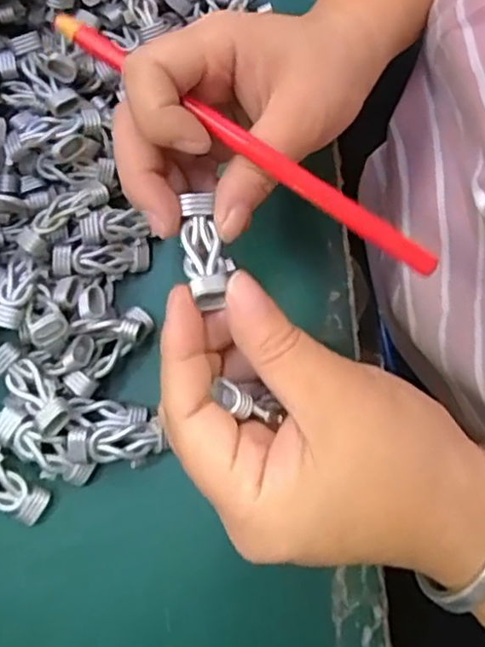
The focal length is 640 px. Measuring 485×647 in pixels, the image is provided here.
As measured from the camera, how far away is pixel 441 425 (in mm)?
217

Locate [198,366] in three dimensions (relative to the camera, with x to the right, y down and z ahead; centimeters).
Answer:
(-1.4, 1.1, 21.9)

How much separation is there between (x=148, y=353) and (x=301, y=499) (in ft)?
0.435

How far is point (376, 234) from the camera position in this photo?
0.228m

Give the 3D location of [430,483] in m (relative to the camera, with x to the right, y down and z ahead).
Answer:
(0.056, 0.044, 0.208)

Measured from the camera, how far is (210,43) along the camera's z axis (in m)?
0.213

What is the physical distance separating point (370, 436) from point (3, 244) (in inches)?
7.85

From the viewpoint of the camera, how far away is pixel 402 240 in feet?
0.742

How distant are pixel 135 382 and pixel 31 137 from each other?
0.125 metres

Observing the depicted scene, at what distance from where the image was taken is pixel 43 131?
0.956ft

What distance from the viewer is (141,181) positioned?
227mm

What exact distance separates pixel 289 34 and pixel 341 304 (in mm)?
135

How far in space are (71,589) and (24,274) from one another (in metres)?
0.133

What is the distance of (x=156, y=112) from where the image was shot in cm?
21.0

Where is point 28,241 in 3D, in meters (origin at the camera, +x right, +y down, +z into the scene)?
(-0.097, -0.039, 0.291)

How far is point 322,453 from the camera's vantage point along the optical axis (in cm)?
20.8

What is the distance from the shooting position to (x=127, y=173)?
8.94 inches
